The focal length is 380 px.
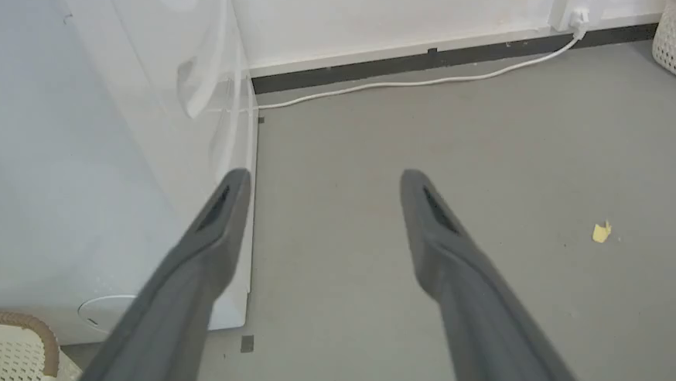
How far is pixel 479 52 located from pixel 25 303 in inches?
33.97

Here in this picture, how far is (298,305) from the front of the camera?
1.694 feet

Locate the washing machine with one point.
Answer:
[55, 116]

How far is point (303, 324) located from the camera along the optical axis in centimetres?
50.0

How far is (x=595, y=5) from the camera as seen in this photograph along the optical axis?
754 millimetres

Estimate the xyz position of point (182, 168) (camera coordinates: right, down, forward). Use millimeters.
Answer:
(-134, -19, 315)

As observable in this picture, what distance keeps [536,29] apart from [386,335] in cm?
70.7

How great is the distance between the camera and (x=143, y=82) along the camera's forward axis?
0.827ft

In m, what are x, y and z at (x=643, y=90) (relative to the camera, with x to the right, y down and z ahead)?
(0.592, -0.194, 0.743)

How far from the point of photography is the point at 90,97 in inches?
8.22

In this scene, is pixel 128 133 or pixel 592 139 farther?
pixel 592 139

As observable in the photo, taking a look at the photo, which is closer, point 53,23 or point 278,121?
point 53,23

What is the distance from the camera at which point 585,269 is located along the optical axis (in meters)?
0.53

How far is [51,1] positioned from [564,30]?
90.7cm

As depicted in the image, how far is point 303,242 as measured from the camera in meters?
0.58

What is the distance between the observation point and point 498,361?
67 millimetres

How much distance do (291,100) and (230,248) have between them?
73.9 centimetres

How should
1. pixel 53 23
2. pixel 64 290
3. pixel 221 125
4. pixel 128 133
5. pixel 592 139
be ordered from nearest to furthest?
pixel 53 23 → pixel 128 133 → pixel 64 290 → pixel 221 125 → pixel 592 139
